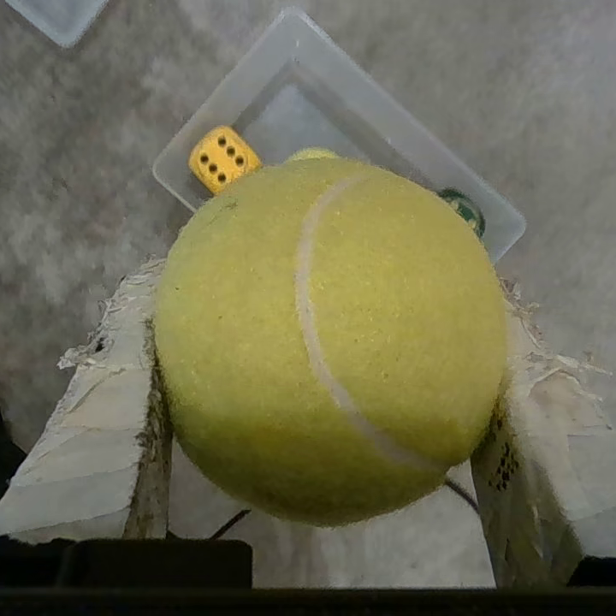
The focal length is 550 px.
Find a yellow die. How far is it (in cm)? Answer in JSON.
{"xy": [225, 160], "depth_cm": 47.5}
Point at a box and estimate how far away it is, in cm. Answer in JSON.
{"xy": [367, 112], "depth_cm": 49.6}
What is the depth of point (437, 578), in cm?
56.0
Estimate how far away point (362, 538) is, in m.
0.555
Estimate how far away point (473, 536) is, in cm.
55.4
